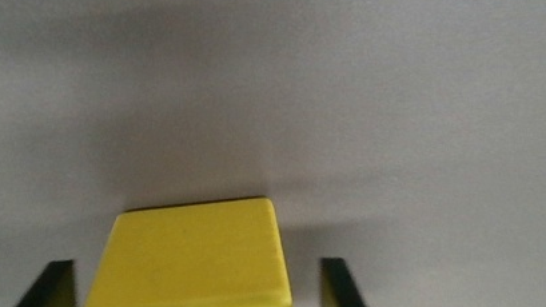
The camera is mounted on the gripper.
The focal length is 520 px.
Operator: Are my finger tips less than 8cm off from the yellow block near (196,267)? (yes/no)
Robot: Yes
